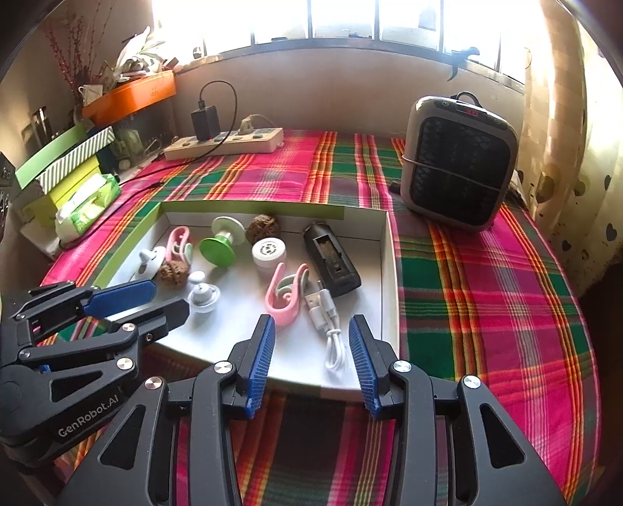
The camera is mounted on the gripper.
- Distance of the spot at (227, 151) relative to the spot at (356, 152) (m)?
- That's roughly 0.230 meters.
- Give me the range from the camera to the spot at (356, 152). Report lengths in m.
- It's roughly 0.374 meters from the lens.
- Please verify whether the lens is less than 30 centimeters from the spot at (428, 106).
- Yes.
